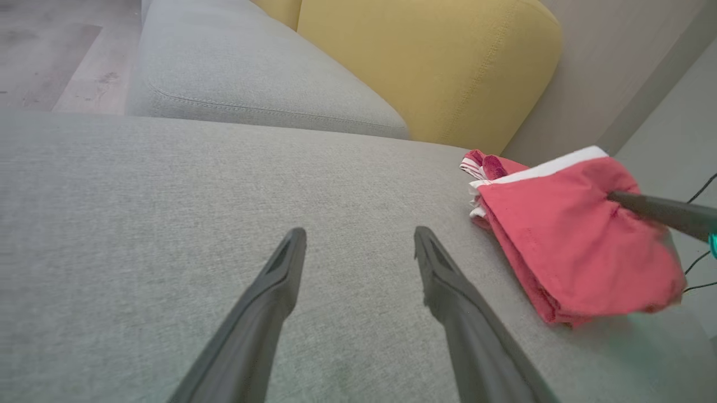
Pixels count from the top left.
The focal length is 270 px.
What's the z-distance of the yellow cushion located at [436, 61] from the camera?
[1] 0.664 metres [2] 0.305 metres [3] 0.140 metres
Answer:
1
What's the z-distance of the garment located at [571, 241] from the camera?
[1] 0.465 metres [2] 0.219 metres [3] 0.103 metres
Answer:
2
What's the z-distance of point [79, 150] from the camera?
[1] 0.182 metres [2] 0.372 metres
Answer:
1
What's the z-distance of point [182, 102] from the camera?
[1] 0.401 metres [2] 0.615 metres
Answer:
1
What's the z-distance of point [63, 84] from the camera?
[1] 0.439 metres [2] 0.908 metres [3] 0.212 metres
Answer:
2
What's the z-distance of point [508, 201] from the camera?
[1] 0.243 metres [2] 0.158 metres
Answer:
1
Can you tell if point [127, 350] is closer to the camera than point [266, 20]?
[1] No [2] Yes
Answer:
2
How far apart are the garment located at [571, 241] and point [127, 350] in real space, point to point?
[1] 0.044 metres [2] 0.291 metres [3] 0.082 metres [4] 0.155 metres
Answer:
2
